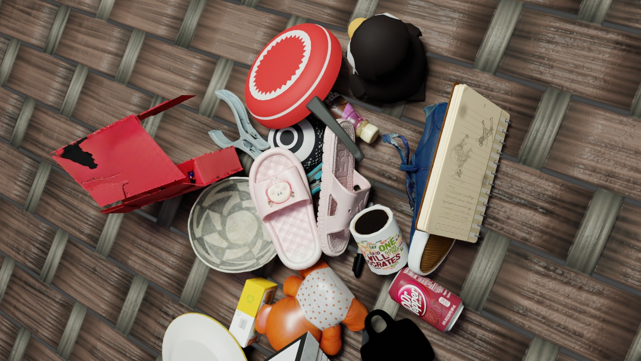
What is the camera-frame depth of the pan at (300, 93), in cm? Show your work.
Opposite edges: (281, 31), (361, 159)
Actual span across the view ≈ 25.8 cm
Span in the image = sqrt((361 - 281)^2 + (159 - 31)^2) = 151 px
Focal length ≈ 460 px
Distance = focal length * actual span / span in the image = 460 * 25.8 / 151 = 78.6 cm
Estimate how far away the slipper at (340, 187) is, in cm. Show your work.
Opposite edges: (348, 120), (337, 256)
Actual span across the view ≈ 23.5 cm
Span in the image = sqrt((348 - 337)^2 + (256 - 120)^2) = 136 px
Distance = focal length * actual span / span in the image = 460 * 23.5 / 136 = 79.5 cm
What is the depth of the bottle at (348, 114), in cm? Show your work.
Opposite edges: (326, 96), (375, 140)
Actual span across the view ≈ 12.0 cm
Span in the image = sqrt((375 - 326)^2 + (140 - 96)^2) = 66 px
Distance = focal length * actual span / span in the image = 460 * 12.0 / 66 = 83.6 cm
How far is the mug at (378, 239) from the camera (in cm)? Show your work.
Opposite edges: (365, 208), (393, 273)
Actual span across the view ≈ 12.0 cm
Span in the image = sqrt((393 - 365)^2 + (273 - 208)^2) = 71 px
Distance = focal length * actual span / span in the image = 460 * 12.0 / 71 = 77.7 cm
